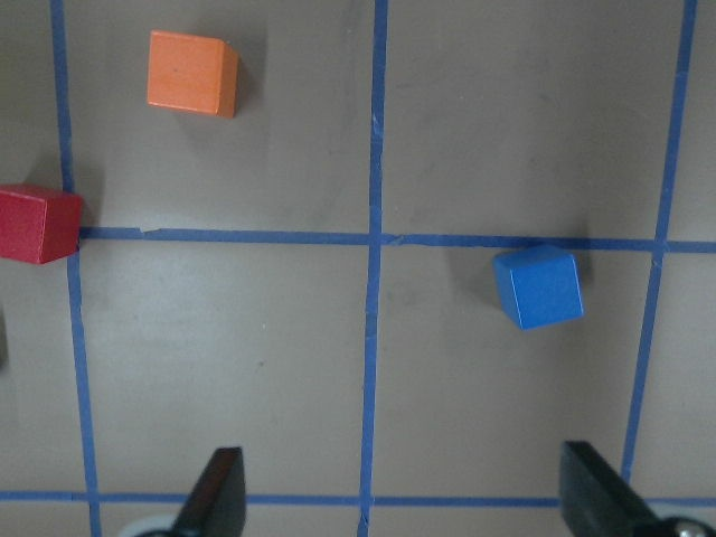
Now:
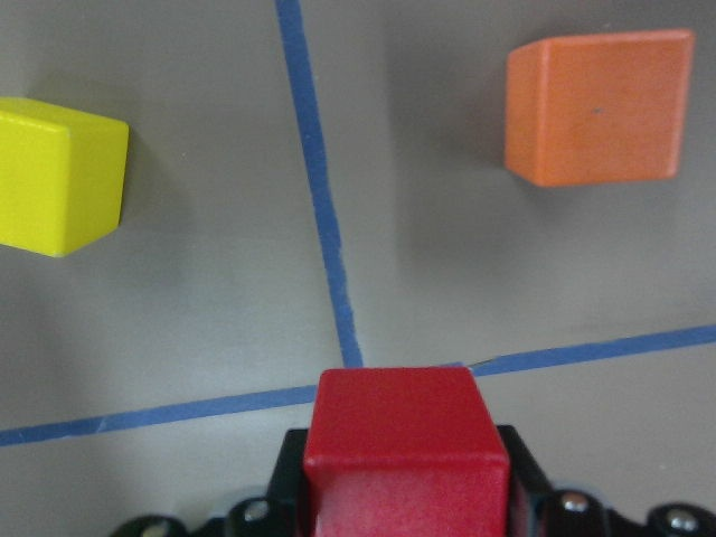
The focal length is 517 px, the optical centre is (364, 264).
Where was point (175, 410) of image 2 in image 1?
out of view
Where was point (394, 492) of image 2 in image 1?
out of view
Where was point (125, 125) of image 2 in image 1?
out of view
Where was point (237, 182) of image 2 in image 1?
[14, 87]
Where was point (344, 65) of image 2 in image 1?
[84, 33]
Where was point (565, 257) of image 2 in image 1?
[204, 171]
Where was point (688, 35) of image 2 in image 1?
[222, 42]
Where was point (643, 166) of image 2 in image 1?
[200, 103]
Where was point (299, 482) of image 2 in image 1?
on the gripper
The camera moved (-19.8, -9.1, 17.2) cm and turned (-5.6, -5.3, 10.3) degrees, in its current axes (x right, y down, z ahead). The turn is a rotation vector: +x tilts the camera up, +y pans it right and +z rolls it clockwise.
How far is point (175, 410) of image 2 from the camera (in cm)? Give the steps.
Same point in image 1: out of view, so can't triangulate
Depth: about 27.2 cm
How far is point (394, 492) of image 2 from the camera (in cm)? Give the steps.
Same point in image 1: out of view, so can't triangulate
Depth: about 12.5 cm
